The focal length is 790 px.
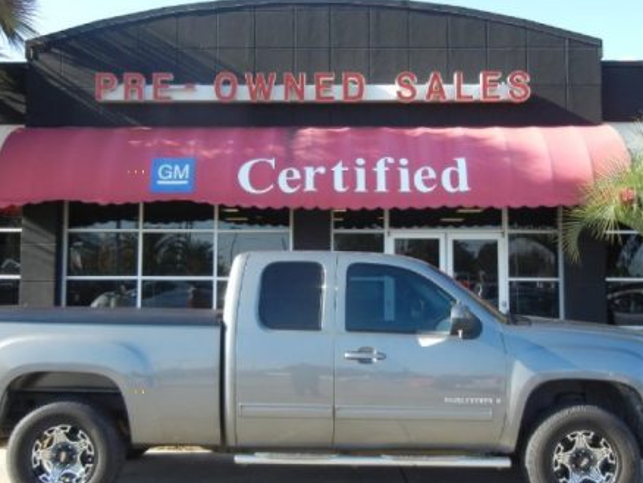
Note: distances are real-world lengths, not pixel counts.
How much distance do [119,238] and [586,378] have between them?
9764mm

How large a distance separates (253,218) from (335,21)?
3779mm

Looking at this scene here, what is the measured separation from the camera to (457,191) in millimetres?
12399

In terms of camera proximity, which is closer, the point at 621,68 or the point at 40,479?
the point at 40,479

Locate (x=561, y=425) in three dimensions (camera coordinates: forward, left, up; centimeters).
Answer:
(609, -182, -139)

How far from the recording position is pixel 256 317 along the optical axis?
6.21 meters

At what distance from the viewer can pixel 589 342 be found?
6225mm

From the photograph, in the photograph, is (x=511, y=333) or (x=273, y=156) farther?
(x=273, y=156)

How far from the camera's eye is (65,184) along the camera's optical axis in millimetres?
12587

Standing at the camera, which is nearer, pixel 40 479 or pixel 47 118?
pixel 40 479

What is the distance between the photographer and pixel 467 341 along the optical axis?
6145 mm

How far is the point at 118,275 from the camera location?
14.0 m

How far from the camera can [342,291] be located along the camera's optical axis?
6313 millimetres

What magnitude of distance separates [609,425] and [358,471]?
8.30ft

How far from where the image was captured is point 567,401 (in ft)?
21.1

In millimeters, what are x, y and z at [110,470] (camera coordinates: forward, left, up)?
(6057, 1608, -1747)

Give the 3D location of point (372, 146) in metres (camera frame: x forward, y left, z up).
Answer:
(12.98, -0.83, 1.56)

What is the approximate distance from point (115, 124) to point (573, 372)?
10.1 metres

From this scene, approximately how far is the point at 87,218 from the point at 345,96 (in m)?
5.06

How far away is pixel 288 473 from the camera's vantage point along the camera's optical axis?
7476 mm

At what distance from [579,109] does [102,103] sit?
8394 millimetres
